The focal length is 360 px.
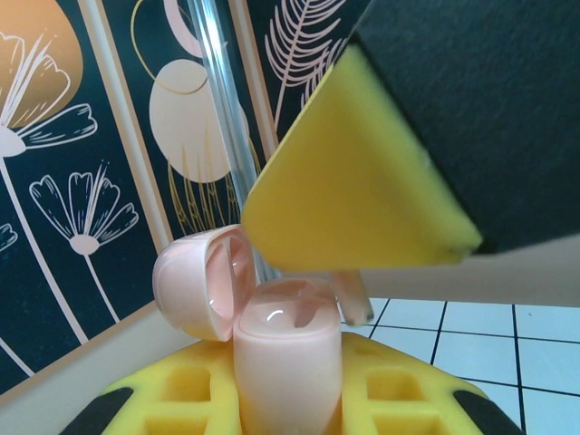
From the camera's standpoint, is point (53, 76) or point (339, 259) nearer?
point (339, 259)

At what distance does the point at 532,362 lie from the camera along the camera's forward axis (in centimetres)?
44.4

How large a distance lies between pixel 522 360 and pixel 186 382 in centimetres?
51.7

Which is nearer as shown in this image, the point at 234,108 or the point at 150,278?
the point at 150,278

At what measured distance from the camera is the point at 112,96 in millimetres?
584

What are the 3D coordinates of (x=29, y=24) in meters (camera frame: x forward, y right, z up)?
(0.486, -0.354, 0.266)

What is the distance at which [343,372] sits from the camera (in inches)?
2.67

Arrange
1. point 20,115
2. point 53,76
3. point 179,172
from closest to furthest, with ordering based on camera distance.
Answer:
point 20,115
point 53,76
point 179,172

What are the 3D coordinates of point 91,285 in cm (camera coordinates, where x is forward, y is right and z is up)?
(53.2, -29.5, -9.9)

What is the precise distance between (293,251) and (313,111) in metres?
0.03

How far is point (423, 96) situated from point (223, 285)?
0.170 ft

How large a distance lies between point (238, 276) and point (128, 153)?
594 mm

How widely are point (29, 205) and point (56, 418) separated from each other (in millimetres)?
288

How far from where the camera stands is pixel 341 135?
5.1 cm

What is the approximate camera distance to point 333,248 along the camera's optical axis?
62 mm

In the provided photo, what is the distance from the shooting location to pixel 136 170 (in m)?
0.61

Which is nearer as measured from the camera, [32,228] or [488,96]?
[488,96]

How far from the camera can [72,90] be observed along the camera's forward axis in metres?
0.53

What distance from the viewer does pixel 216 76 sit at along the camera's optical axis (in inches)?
30.68

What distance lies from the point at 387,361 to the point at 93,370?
0.58m

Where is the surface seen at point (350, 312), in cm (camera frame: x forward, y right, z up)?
(7.5, 1.3, -1.9)

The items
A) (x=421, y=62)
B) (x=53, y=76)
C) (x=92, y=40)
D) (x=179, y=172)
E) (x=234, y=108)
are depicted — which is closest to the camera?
(x=421, y=62)

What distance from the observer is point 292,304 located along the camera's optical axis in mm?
73
